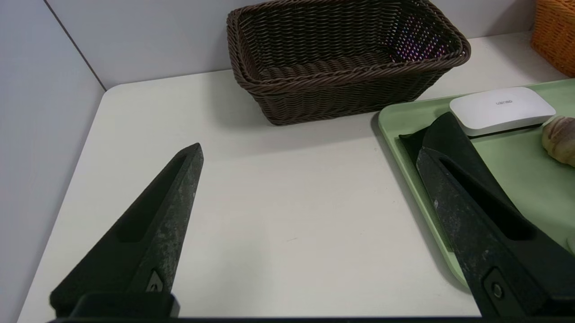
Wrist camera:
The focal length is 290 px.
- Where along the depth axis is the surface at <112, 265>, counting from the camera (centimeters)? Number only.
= 6.4
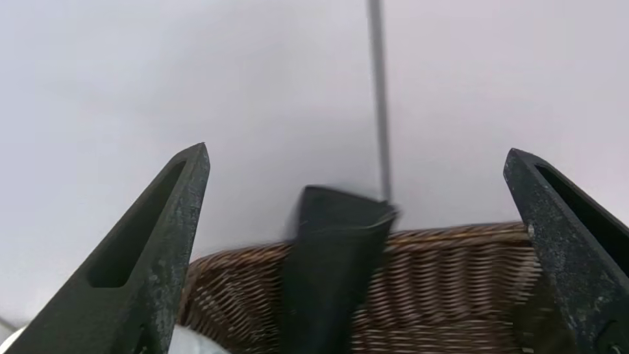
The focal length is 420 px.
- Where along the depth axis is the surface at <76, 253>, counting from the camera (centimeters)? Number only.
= 35.0
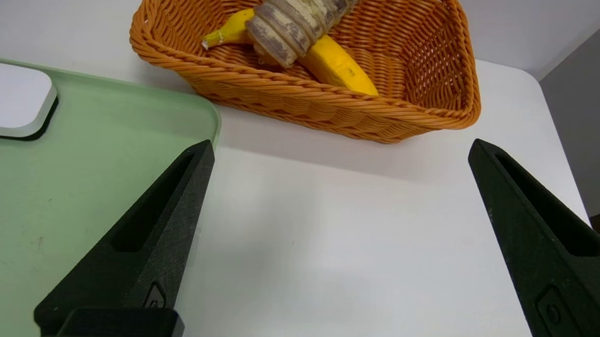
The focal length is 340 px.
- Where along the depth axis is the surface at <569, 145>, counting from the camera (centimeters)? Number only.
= 69.5
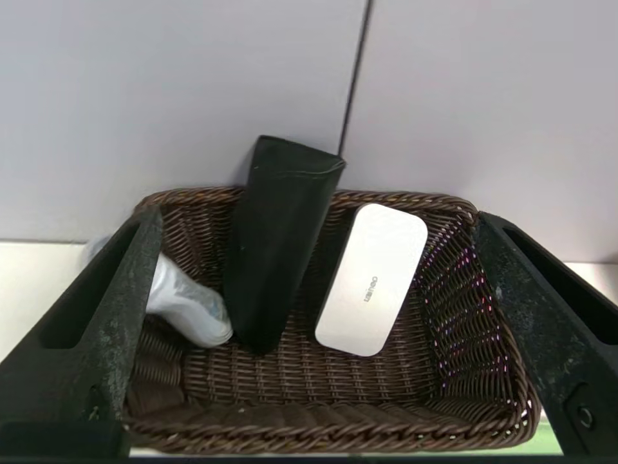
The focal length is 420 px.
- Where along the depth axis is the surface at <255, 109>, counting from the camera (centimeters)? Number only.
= 29.2
